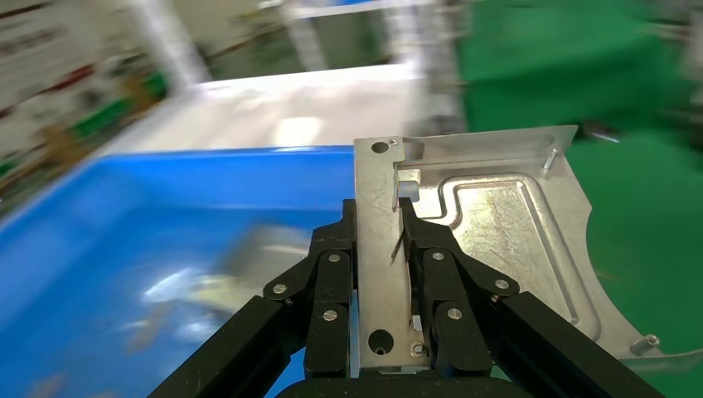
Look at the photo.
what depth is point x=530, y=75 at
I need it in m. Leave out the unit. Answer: 1.162
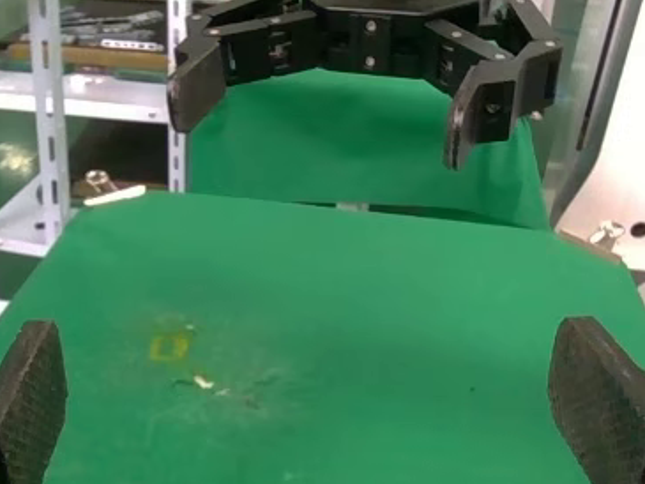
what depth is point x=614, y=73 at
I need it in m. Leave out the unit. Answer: 1.943
